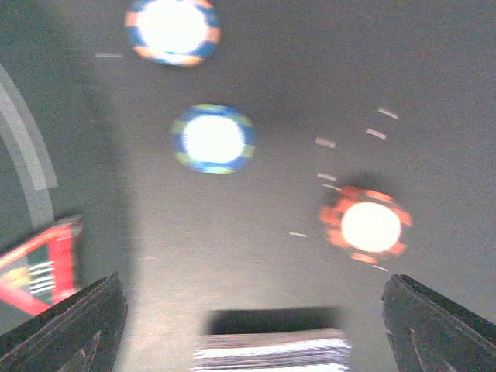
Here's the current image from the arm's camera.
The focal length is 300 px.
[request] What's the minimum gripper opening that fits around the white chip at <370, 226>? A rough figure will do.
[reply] around 3 centimeters
